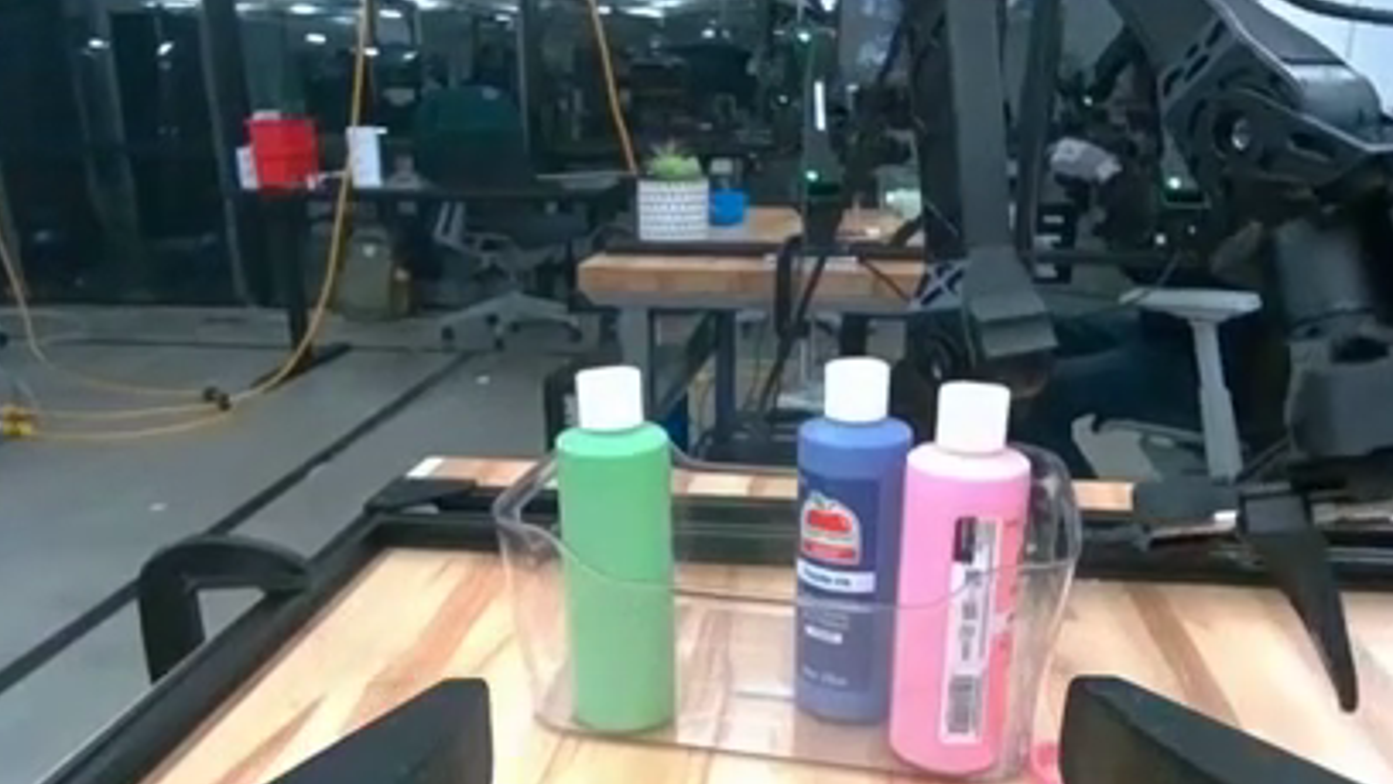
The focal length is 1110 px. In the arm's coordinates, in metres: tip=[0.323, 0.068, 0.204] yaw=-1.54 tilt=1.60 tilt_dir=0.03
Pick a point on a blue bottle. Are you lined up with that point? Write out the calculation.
Blue bottle: pixel (850, 450)
Where the gripper would land if it went straight down: below the picture
Gap right in the picture ≈ 0.050 m
Gap up in the picture ≈ 0.348 m
Picture right, in the arm's axes = (cos(yaw), sin(yaw)) = (cos(-1.54), sin(-1.54)) = (0.031, -1.000)
Picture up, in the arm's axes = (-sin(yaw), cos(yaw)) = (1.000, 0.031)
Move = gap right × picture right + gap up × picture up = 0.050 × (0.031, -1.000) + 0.348 × (1.000, 0.031) = (0.350, -0.039) m
Target = tip + move = (0.323, 0.068) + (0.350, -0.039) = (0.673, 0.029) m
Distance to move = √(0.350² + (-0.039)²) = 0.352 m
Lined up (within 0.02 m)? 0.352 ≥ 0.02, so no
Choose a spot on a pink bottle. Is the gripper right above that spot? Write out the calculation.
Pink bottle: pixel (966, 491)
Where the gripper would land if it went straight down: below the picture
Gap right in the picture ≈ 0.092 m
Gap up in the picture ≈ 0.317 m
Picture right, in the arm's axes = (cos(yaw), sin(yaw)) = (cos(-1.54), sin(-1.54)) = (0.031, -1.000)
Picture up, in the arm's axes = (-sin(yaw), cos(yaw)) = (1.000, 0.031)
Move = gap right × picture right + gap up × picture up = 0.092 × (0.031, -1.000) + 0.317 × (1.000, 0.031) = (0.320, -0.082) m
Target = tip + move = (0.323, 0.068) + (0.320, -0.082) = (0.643, -0.014) m
Distance to move = √(0.320² + (-0.082)²) = 0.330 m
Lined up (within 0.02 m)? 0.330 ≥ 0.02, so no
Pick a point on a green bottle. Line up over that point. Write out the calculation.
Green bottle: pixel (614, 450)
Where the gripper would land if it went straight down: below the picture
Gap right in the picture ≈ -0.047 m
Gap up in the picture ≈ 0.352 m
Picture right, in the arm's axes = (cos(yaw), sin(yaw)) = (cos(-1.54), sin(-1.54)) = (0.031, -1.000)
Picture up, in the arm's axes = (-sin(yaw), cos(yaw)) = (1.000, 0.031)
Move = gap right × picture right + gap up × picture up = -0.047 × (0.031, -1.000) + 0.352 × (1.000, 0.031) = (0.351, 0.058) m
Target = tip + move = (0.323, 0.068) + (0.351, 0.058) = (0.674, 0.126) m
Distance to move = √(0.351² + 0.058²) = 0.356 m
Already lined up (within 0.02 m)? 0.356 ≥ 0.02, so no
